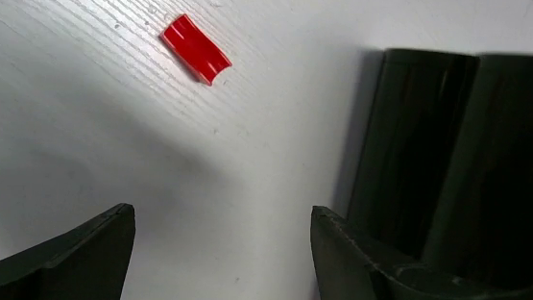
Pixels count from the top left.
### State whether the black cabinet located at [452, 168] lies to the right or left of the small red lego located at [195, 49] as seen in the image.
right

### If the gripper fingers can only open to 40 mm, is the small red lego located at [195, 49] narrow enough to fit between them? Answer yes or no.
Yes.

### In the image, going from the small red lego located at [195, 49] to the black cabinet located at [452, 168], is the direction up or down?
down

